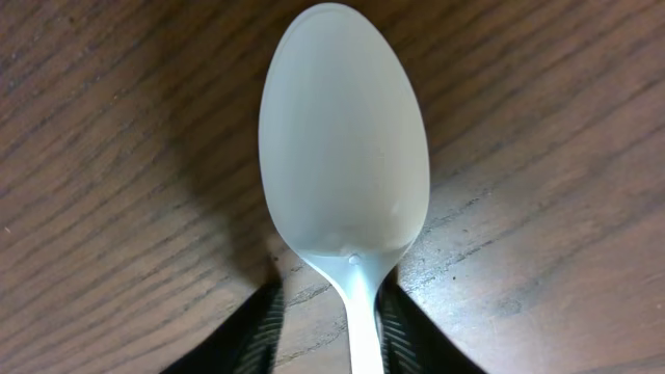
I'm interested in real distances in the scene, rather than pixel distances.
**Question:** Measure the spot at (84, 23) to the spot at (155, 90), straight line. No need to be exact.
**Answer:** Roughly 17 millimeters

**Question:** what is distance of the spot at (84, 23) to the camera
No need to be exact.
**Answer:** Roughly 65 millimeters

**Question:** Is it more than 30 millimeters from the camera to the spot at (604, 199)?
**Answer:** Yes

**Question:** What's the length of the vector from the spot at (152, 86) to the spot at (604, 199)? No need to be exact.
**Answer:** Roughly 105 millimeters

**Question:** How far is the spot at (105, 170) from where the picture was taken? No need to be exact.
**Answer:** Roughly 79 millimeters

